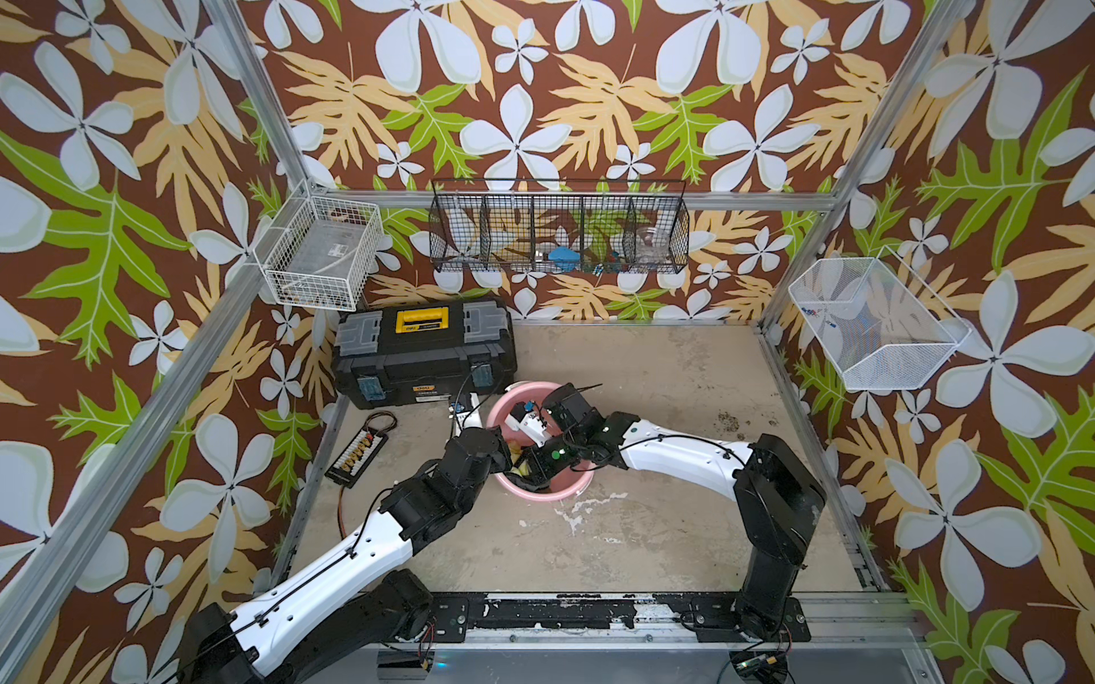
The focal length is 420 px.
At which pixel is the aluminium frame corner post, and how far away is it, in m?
(886, 119), 0.812 m
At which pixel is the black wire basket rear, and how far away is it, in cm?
(534, 224), 98.9 cm
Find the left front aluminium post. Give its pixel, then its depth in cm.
(112, 476), 49.4 cm
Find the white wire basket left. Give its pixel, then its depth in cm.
(320, 252), 87.0 cm
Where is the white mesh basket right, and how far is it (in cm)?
(882, 328), 82.9 cm
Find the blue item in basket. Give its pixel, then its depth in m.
(564, 257), 0.962 m
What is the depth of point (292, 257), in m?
0.856
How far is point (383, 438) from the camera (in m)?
0.981
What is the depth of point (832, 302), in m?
0.984
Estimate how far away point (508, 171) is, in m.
0.916
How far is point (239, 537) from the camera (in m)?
0.734
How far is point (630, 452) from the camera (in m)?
0.601
